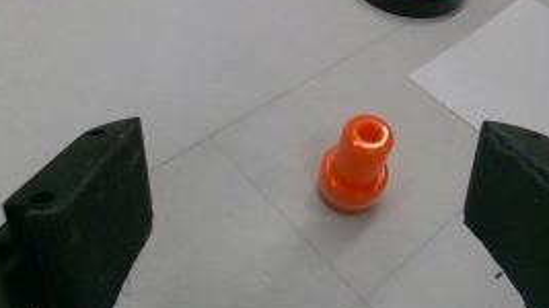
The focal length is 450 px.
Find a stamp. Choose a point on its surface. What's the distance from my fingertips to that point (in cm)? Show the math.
Where the fingertips would meet: pixel (299, 169), depth ≈ 10.8 cm
Stamp: pixel (354, 165), depth ≈ 15.8 cm
Forward = object depth - fingertip depth = 15.8 - 10.8 = 5.0 cm
Right of the fingertips ≈ 2.2 cm
Down from the fingertips ≈ -0.4 cm
Total distance = sqrt(forward^2 + right^2 + down^2) = sqrt(5.0^2 + 2.2^2 + (-0.4)^2) = 5.5 cm
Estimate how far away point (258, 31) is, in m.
0.23
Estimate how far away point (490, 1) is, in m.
0.26
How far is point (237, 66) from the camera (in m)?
0.21
